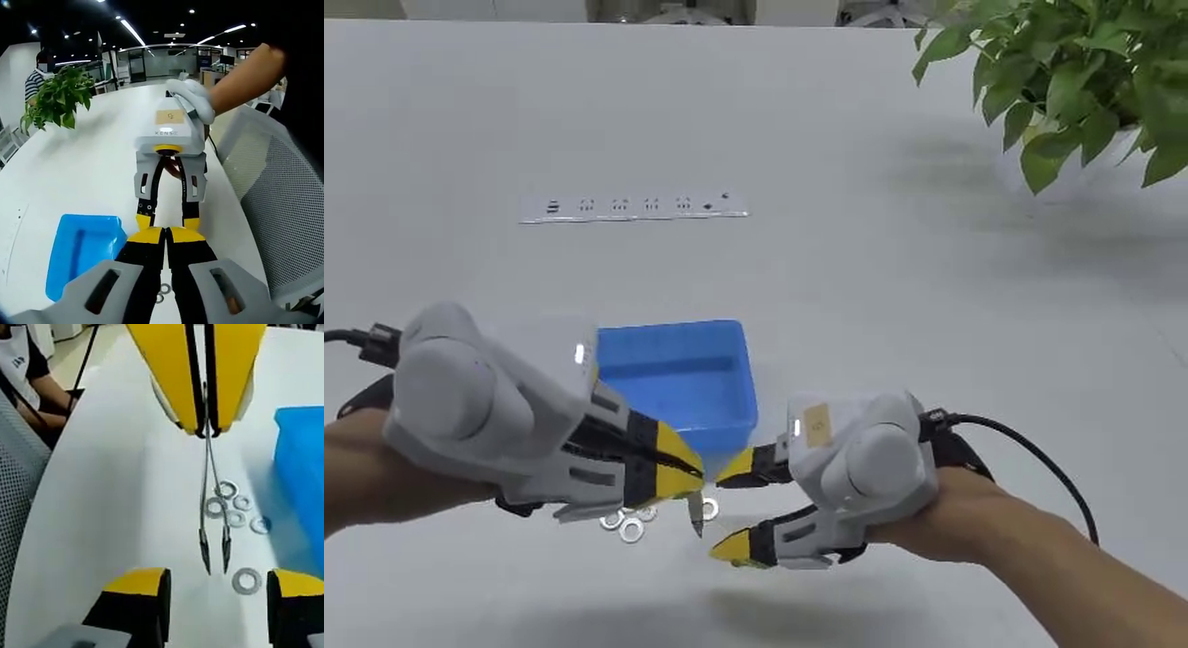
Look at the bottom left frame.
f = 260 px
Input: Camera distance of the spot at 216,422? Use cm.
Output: 6.9 cm.
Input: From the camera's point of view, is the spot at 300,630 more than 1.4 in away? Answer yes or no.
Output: Yes.
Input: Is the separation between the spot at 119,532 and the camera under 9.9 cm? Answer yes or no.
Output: No.
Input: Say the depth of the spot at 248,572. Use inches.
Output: 6.1 in.
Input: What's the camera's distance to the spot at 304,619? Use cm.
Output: 6.4 cm.
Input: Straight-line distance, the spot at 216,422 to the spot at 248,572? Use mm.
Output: 122 mm.
